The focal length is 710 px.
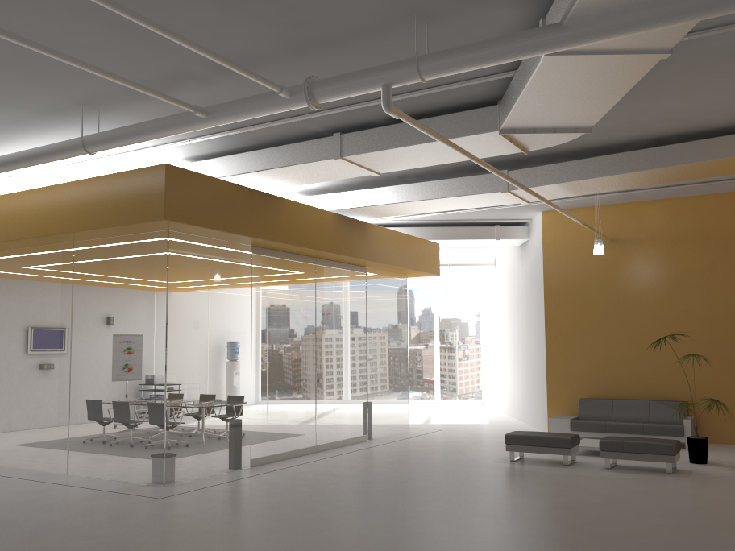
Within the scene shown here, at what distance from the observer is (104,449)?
953cm

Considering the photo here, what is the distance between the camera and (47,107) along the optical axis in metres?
8.14

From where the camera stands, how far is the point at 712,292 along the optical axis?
42.7ft

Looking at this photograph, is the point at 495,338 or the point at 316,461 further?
the point at 495,338

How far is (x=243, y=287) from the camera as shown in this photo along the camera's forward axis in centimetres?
1053

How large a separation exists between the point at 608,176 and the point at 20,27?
24.0ft

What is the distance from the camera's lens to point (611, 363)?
45.2 ft

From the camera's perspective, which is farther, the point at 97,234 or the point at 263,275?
the point at 263,275

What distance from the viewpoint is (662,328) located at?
1338 cm

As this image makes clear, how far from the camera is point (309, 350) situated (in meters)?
11.9

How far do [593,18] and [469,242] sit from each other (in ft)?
36.6

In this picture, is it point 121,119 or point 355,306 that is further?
point 355,306

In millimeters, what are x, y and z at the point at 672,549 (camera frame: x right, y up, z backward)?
(2601, -2341, -6112)

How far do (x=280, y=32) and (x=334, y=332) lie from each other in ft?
23.2

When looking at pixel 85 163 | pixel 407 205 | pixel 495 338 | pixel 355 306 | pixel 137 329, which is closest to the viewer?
pixel 137 329

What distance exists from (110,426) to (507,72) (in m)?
6.73

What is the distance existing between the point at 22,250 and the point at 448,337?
14266 millimetres

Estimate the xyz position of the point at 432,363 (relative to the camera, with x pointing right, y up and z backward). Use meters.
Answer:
(2.03, -2.77, -22.43)

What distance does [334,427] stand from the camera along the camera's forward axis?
40.8ft

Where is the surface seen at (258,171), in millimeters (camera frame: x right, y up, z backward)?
(-1473, 1395, -9625)

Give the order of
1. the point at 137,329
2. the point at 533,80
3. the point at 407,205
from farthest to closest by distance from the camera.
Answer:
the point at 407,205
the point at 137,329
the point at 533,80

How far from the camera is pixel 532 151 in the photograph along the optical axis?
1024 cm

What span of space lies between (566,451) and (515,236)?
21.0 ft
